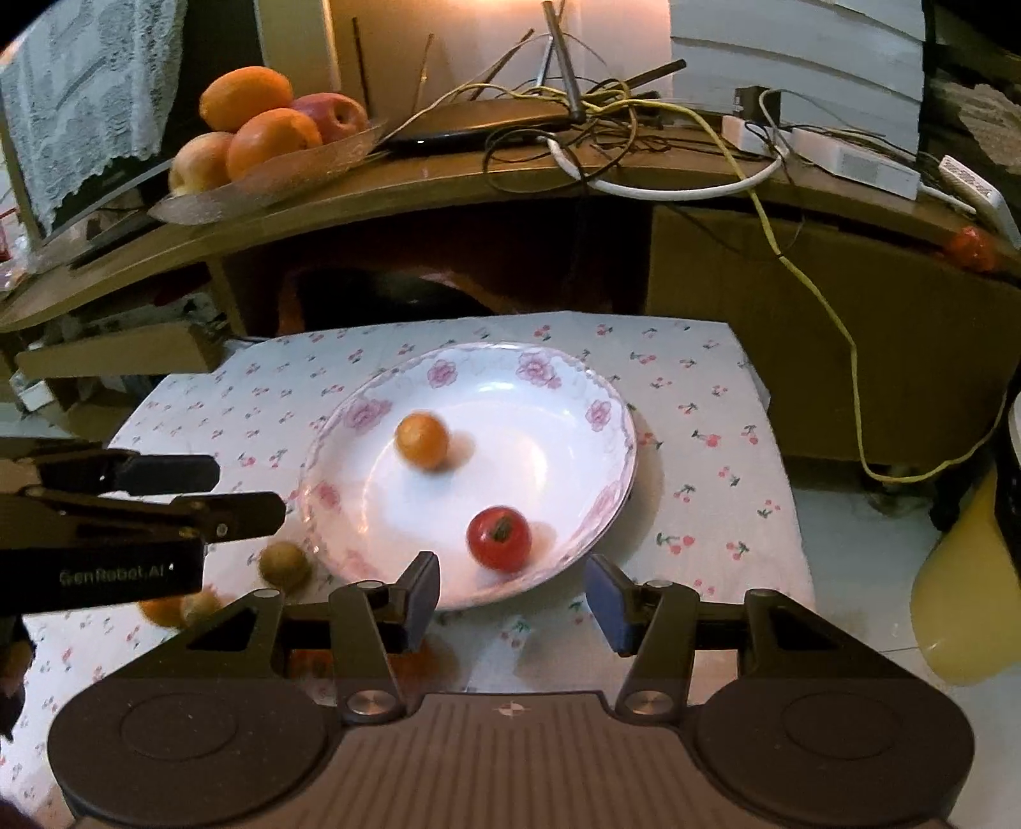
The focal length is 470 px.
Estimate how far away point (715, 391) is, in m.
0.297
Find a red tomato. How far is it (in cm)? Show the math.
Position in the image: (498, 537)
Edge pixels: (466, 532), (532, 546)
Apparent size = √((532 - 466)² + (546 - 532)²) = 67 px
Actual size ≈ 2.9 cm
Distance = focal length · actual size / apparent size = 470 · 2.9 / 67 = 20.3 cm
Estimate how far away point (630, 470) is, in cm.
21.7
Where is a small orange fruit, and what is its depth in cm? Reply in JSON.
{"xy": [422, 440], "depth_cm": 26.0}
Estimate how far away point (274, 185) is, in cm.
29.7
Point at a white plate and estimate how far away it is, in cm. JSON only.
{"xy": [511, 389], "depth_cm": 30.1}
